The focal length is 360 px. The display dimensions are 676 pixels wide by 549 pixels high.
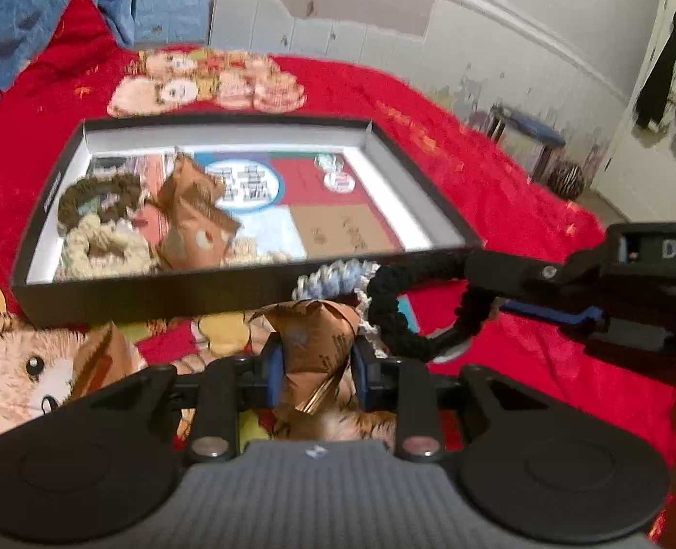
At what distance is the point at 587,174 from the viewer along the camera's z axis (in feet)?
7.164

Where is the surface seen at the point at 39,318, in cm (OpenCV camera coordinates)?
(-17.6, 3.0, 15.9)

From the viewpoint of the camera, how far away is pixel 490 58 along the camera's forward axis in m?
1.184

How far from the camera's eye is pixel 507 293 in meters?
0.134

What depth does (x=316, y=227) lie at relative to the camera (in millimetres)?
285

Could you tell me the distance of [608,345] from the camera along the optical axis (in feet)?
0.434

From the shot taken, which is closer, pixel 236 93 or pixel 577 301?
pixel 577 301

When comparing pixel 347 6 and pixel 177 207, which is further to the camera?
pixel 347 6

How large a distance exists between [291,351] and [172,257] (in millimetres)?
115

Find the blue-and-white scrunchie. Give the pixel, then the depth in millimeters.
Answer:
[332, 280], 209 millimeters

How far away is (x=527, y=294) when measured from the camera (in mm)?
127

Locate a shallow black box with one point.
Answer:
(244, 297)

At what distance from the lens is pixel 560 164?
1.858m

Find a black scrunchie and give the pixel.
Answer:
[400, 316]

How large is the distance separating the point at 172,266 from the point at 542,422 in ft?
0.685

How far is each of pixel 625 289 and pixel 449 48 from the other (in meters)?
1.346

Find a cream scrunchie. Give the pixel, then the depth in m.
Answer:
(104, 246), 0.203 m

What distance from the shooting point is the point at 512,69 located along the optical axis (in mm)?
1258

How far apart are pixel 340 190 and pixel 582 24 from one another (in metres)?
1.922

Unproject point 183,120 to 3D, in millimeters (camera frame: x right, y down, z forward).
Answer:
(-153, -153, 314)

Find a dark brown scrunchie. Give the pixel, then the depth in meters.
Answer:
[93, 191], 0.239 meters

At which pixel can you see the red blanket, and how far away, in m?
(492,180), 0.457 m
